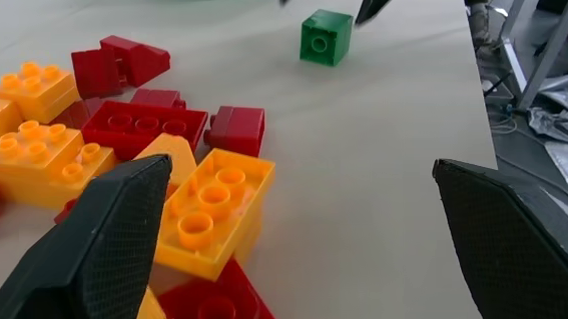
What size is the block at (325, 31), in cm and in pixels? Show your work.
Real span ≈ 4.2 cm
Edges: (320, 64), (329, 11)
Apparent span = sqrt((329 - 320)^2 + (64 - 11)^2) = 54 px
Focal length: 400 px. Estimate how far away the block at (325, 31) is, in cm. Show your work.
Depth = focal length * real span / apparent span = 400 * 4.2 / 54 = 31.1 cm
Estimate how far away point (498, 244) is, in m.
0.075
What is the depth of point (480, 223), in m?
0.081
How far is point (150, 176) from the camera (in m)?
0.088
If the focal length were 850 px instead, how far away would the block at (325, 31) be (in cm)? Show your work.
Depth = focal length * real span / apparent span = 850 * 4.2 / 54 = 66.1 cm
